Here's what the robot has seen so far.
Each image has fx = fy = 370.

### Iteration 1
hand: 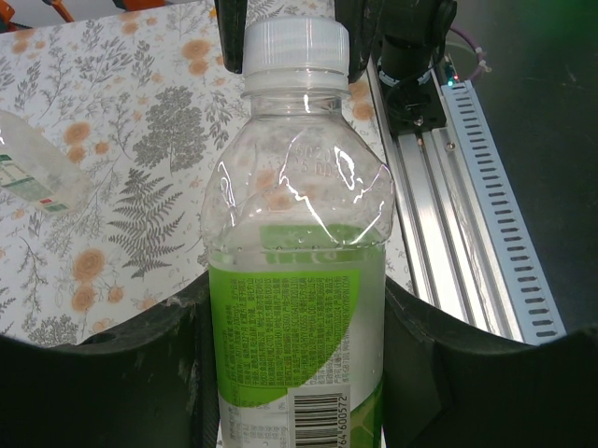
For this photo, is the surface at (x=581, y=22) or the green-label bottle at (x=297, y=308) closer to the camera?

the green-label bottle at (x=297, y=308)


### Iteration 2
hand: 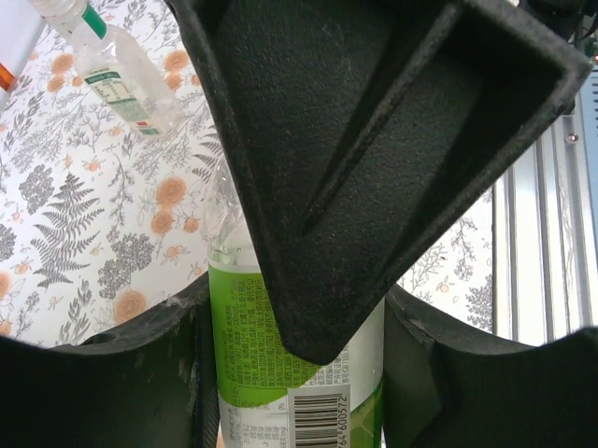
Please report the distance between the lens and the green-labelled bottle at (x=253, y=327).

9.4 cm

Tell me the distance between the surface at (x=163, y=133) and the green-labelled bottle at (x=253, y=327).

44.2 cm


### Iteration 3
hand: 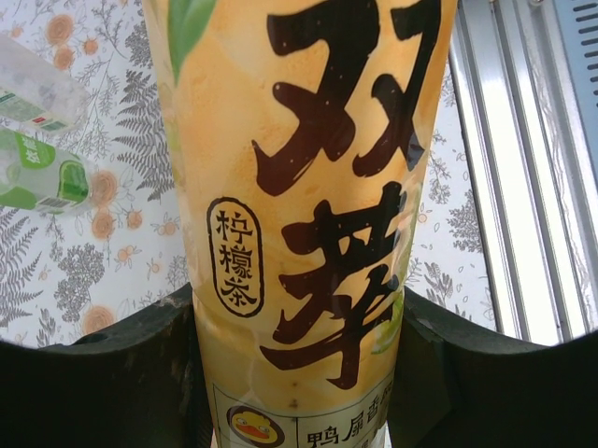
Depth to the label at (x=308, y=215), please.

6.1 cm

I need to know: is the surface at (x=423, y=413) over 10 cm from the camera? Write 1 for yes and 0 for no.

0

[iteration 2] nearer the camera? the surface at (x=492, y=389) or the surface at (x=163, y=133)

the surface at (x=492, y=389)

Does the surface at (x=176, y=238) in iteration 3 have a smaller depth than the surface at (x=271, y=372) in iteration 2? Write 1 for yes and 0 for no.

0

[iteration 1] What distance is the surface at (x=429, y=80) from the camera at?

47.7 cm

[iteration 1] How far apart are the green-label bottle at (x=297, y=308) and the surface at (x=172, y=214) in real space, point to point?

39.3 cm

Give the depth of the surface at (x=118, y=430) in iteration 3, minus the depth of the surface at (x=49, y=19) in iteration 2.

-26.2 cm

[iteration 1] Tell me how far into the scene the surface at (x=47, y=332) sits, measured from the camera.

40.7 cm

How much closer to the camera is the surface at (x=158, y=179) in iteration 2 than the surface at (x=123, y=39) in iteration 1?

13.9 cm

